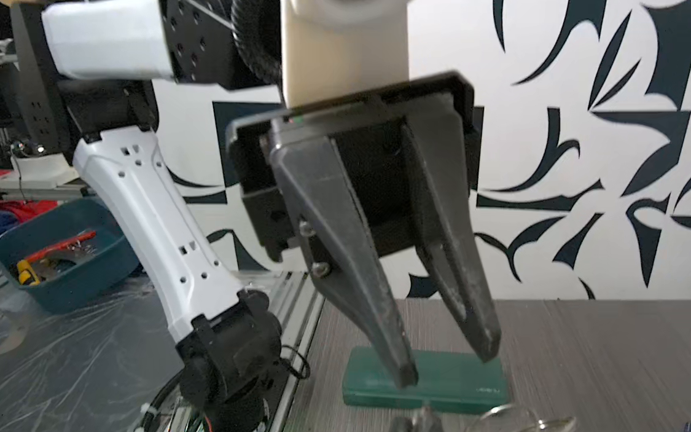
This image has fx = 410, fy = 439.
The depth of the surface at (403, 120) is 15.8 centimetres.
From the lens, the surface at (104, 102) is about 42.1 centimetres away.
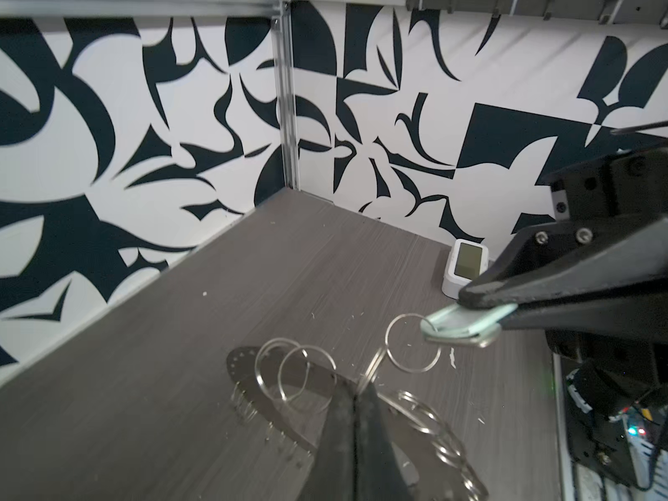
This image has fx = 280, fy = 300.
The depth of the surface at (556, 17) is 40.7 centimetres.
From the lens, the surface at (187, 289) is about 55.9 centimetres away.
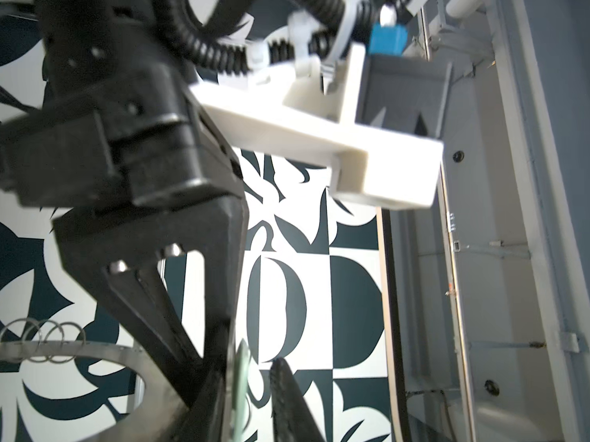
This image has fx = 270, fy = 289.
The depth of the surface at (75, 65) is 8.0 centimetres.
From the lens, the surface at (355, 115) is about 9.3 centimetres away.
